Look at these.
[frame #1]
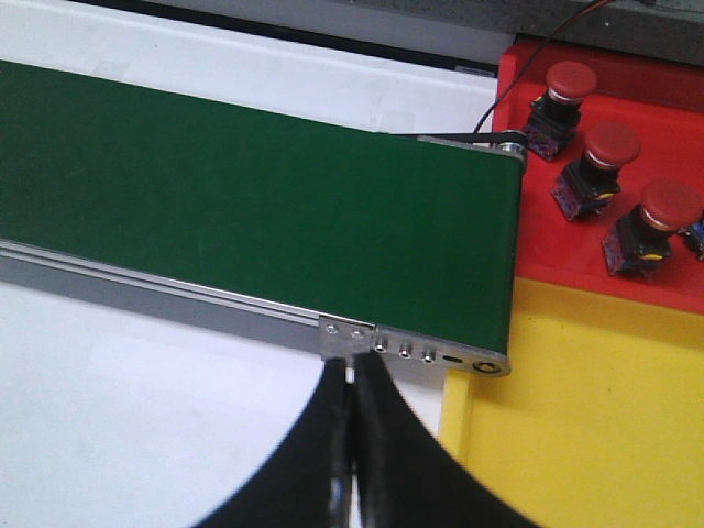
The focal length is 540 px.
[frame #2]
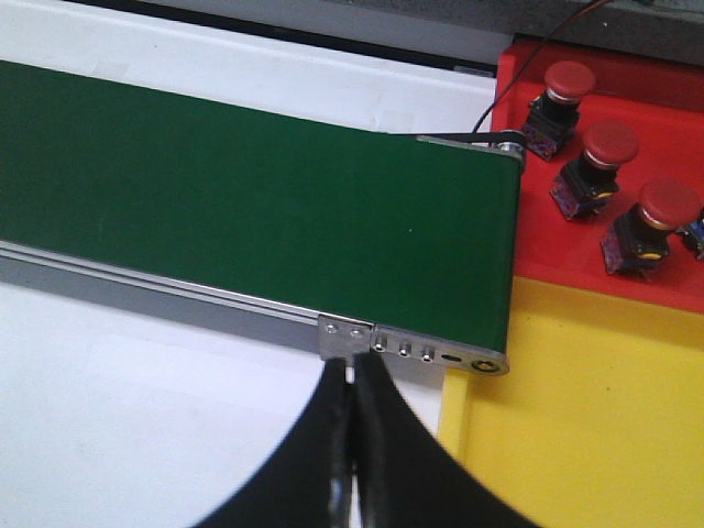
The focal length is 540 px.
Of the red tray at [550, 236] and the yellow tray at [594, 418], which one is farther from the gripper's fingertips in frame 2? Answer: the red tray
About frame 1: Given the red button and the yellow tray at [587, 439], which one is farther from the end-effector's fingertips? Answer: the red button
